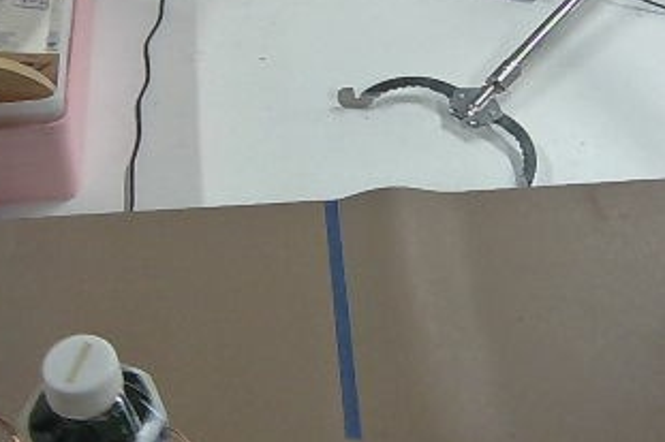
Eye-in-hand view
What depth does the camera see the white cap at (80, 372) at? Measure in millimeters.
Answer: 401 mm.
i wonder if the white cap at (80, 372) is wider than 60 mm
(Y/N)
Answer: N
